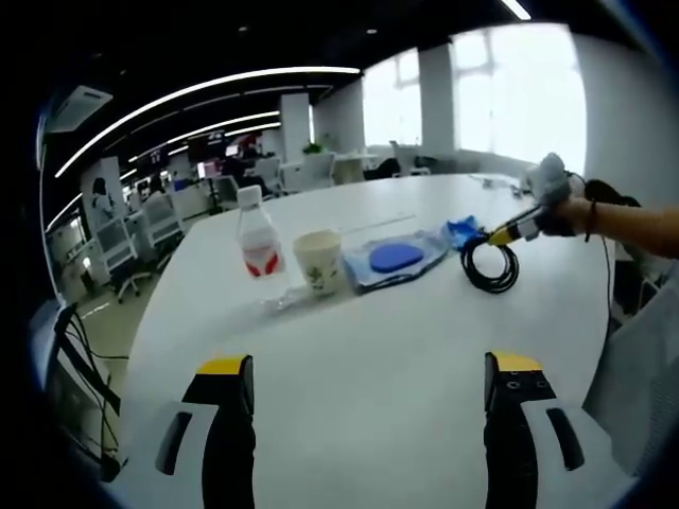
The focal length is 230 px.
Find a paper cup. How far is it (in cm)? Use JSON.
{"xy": [321, 264], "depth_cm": 30.7}
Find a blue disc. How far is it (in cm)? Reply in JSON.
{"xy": [389, 257], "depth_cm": 40.7}
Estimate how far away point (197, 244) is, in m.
0.571
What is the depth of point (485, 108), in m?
1.910
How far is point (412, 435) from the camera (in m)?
0.152
